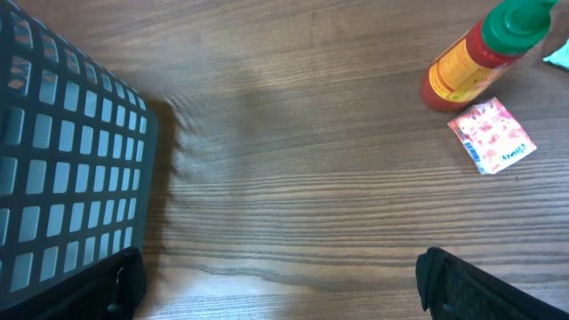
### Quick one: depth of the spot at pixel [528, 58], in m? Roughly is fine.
around 0.35 m

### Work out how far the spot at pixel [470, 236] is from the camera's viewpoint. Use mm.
around 340 mm

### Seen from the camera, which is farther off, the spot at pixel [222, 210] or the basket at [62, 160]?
the spot at pixel [222, 210]

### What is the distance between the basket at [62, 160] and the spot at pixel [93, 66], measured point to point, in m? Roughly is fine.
around 0.10 m

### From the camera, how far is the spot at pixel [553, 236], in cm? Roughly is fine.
around 33 cm

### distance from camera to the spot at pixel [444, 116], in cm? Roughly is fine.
around 36 cm

